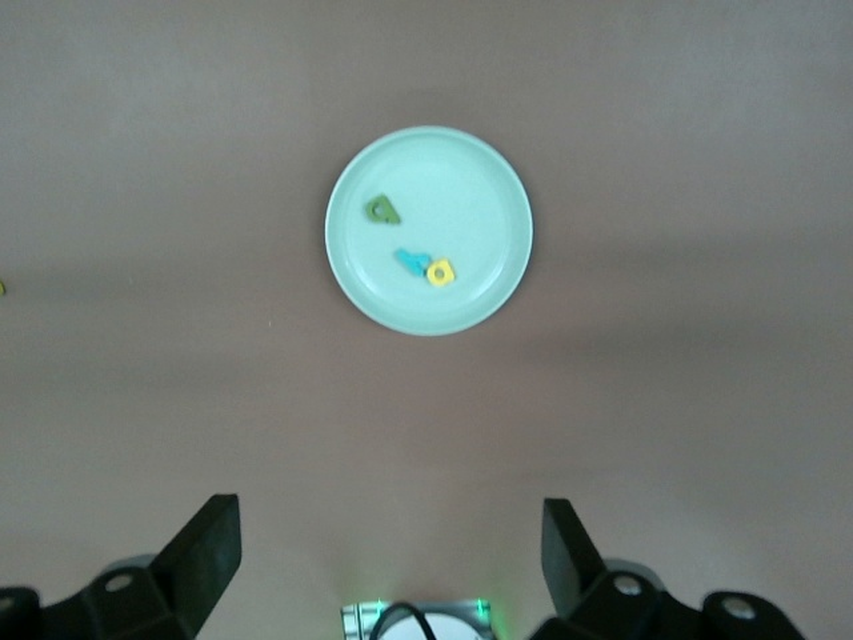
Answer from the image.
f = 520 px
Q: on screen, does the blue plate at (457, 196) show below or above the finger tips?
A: above
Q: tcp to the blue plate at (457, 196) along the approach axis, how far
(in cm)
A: 35.5
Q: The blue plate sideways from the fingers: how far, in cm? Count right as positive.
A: 4.1
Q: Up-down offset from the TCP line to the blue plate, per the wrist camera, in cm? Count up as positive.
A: 14.1
